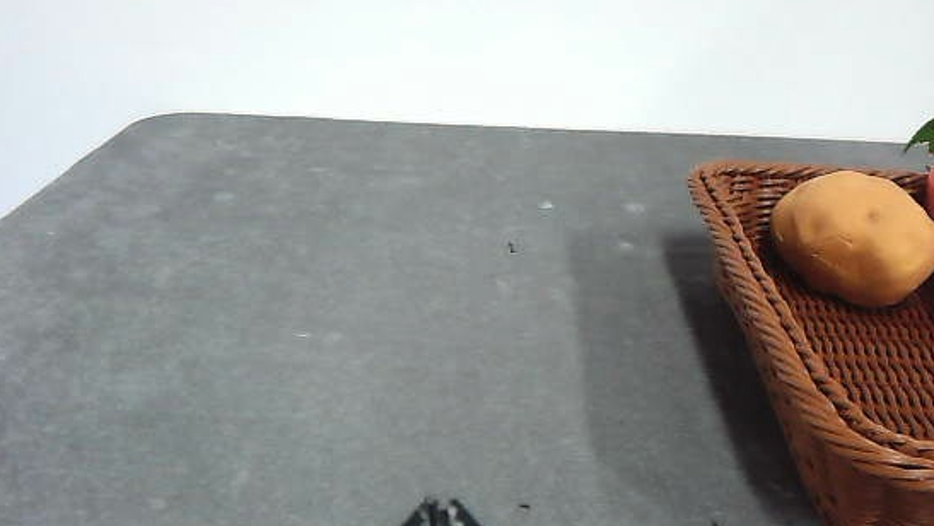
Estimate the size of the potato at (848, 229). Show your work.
Real size: about 7.9 cm
Endpoints: (803, 184), (910, 291)
Size in pixels = sqrt((910 - 803)^2 + (291 - 184)^2) = 151 px
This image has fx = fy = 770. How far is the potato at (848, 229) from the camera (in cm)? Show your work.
Distance from the camera = focal length * real size / size in pixels = 770 * 7.9 / 151 = 40.3 cm
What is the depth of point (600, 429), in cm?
34.7
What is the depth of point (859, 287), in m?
0.40
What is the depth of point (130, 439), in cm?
33.0
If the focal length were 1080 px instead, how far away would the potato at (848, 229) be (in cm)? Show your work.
Distance from the camera = focal length * real size / size in pixels = 1080 * 7.9 / 151 = 56.5 cm
